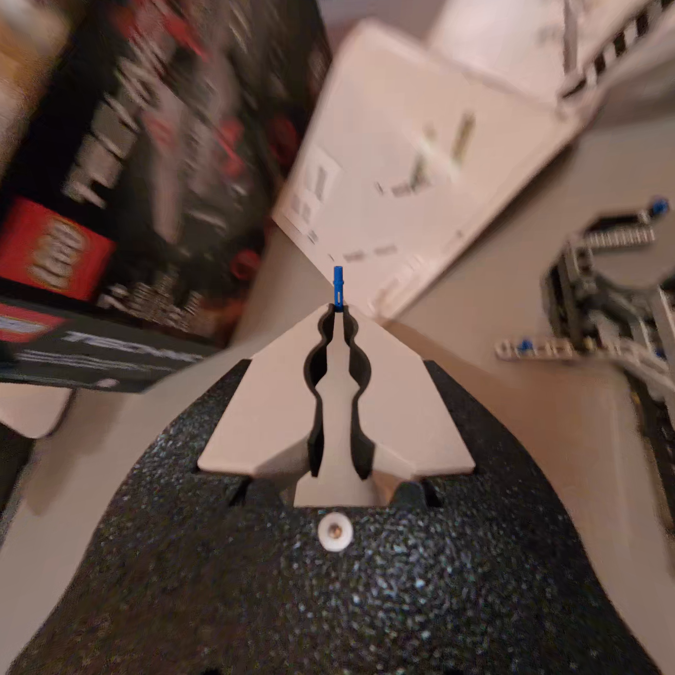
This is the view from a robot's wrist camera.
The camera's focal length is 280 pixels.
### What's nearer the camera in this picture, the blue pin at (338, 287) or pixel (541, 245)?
Checking the blue pin at (338, 287) against pixel (541, 245), the one with less depth is the blue pin at (338, 287).

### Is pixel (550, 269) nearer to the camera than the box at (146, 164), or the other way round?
Of the box at (146, 164) and pixel (550, 269), nearest the camera position is the box at (146, 164).

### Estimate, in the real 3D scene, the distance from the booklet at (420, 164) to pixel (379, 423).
The distance separating the booklet at (420, 164) and pixel (379, 423) is roughly 15.7 centimeters.

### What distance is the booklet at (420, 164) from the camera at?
The image puts the booklet at (420, 164) at a depth of 16.5 centimeters.

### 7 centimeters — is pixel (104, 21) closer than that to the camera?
no

